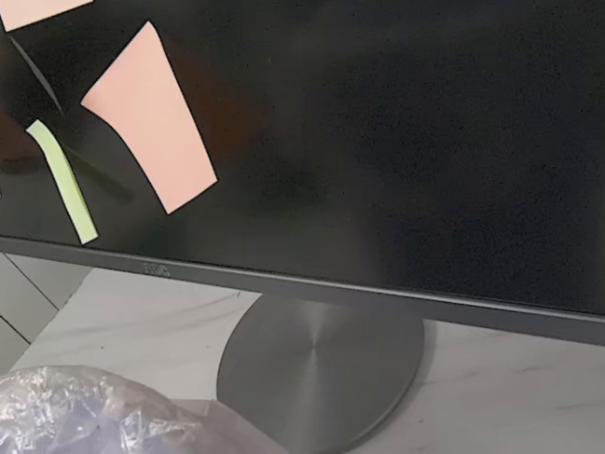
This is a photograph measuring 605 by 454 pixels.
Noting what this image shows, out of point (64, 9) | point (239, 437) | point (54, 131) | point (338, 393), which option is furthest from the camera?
point (338, 393)

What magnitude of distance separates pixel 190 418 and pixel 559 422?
0.327m

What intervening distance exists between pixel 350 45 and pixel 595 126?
3.82 inches

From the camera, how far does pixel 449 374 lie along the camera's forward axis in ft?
1.665

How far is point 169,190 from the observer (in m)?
0.366

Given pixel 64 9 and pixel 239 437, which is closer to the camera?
pixel 239 437

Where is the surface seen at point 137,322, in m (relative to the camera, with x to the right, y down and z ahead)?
(-0.190, 0.103, 0.735)

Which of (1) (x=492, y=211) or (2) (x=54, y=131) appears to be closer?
(1) (x=492, y=211)

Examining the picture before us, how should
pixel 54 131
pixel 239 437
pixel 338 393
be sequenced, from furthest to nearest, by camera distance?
pixel 338 393, pixel 54 131, pixel 239 437

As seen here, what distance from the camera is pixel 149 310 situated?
74.1 centimetres

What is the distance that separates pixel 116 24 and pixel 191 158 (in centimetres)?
7.2

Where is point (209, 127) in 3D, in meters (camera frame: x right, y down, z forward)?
(-0.047, -0.047, 0.320)

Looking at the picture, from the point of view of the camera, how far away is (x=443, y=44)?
233mm

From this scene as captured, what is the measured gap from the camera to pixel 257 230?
350 millimetres

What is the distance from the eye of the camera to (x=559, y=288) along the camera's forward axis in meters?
0.273

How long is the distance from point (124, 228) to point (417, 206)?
215mm

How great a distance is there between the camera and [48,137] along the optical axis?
39.6cm

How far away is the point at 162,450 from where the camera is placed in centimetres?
20.1

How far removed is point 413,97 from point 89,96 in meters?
0.191

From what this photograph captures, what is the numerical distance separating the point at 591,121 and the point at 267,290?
214mm

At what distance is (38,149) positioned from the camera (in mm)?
409

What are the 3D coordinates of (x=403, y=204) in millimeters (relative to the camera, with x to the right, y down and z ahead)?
(47, -10, 289)

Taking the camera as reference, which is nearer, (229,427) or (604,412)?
(229,427)
